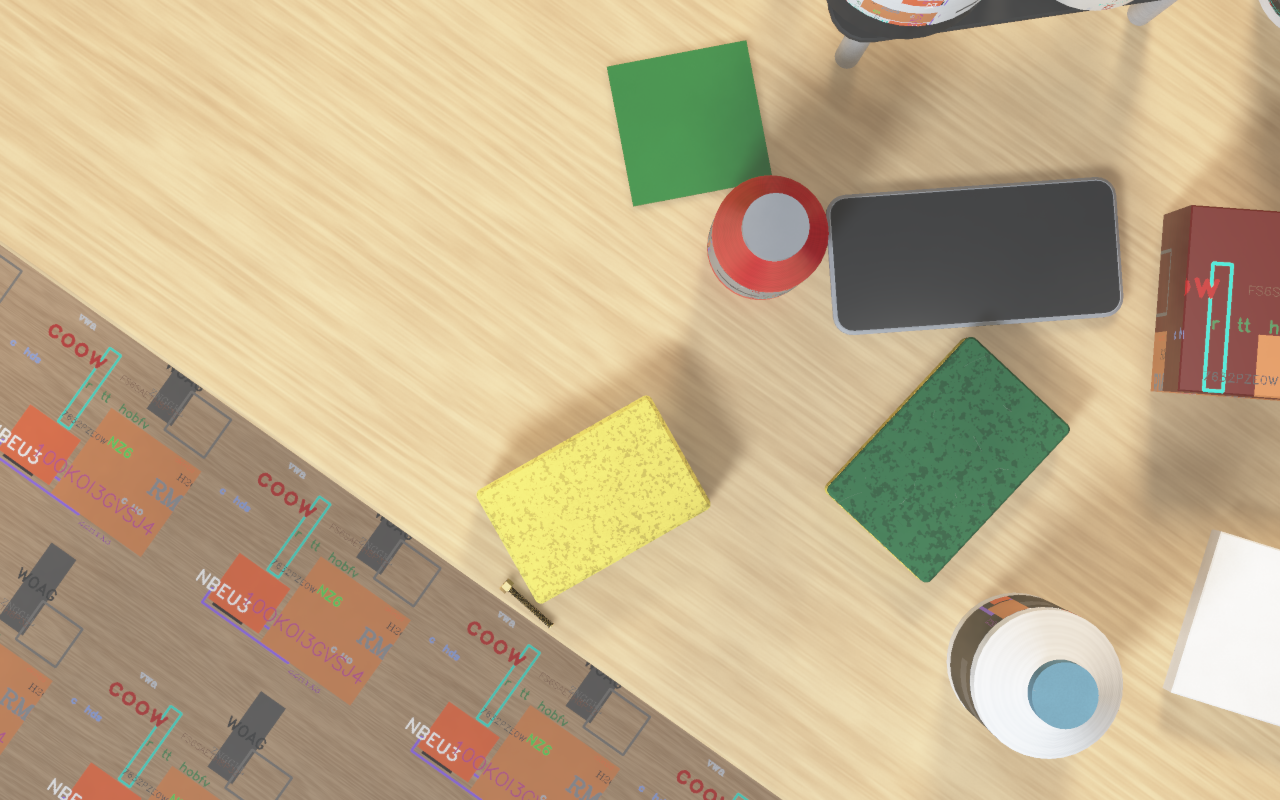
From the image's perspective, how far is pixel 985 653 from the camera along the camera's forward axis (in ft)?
3.80

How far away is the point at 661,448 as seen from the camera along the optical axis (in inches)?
48.23

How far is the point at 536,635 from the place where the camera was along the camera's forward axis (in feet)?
6.53

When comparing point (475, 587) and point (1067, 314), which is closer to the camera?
point (1067, 314)

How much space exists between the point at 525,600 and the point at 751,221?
255 mm

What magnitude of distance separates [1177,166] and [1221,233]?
76mm

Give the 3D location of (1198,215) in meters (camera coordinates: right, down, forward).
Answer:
(0.269, -0.089, 1.198)

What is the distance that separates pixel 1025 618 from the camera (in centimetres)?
115.7

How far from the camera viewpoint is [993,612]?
3.964ft

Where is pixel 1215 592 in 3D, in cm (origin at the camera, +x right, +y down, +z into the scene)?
(28.7, 9.6, 124.2)

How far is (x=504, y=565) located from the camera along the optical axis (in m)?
1.26

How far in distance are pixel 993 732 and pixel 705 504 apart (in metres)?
0.18

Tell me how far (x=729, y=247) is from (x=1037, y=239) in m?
0.19

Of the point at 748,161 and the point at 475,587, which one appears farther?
the point at 475,587

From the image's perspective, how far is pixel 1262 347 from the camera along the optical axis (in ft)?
3.93

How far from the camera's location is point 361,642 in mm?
1989
